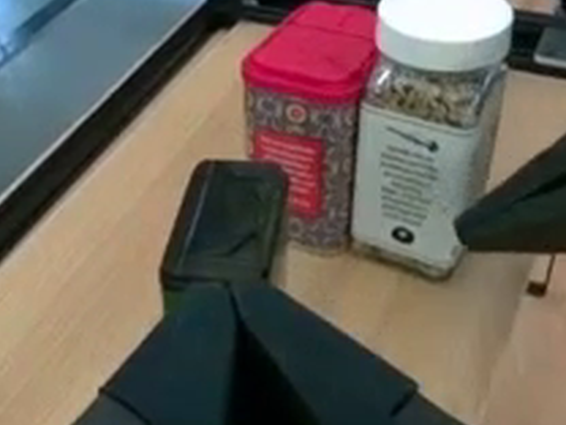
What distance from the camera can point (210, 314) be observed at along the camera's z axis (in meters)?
0.094

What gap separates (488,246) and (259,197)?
0.079 meters

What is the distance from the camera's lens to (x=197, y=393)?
0.075m

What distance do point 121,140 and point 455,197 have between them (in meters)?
0.405

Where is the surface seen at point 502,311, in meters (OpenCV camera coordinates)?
(0.131, 0.061, 0.576)

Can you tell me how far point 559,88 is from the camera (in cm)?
76.4

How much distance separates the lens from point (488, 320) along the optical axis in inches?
22.48

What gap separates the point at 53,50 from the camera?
245.1 centimetres

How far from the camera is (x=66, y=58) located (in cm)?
240.8

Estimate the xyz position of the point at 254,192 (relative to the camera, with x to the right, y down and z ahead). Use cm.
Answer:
(-1.0, -0.7, 28.4)

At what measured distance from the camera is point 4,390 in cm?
49.6

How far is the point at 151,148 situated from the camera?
68.5 cm

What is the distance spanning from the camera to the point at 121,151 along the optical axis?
67.9 cm

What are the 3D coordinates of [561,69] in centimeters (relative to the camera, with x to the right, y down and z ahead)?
(22.2, -11.8, 76.5)
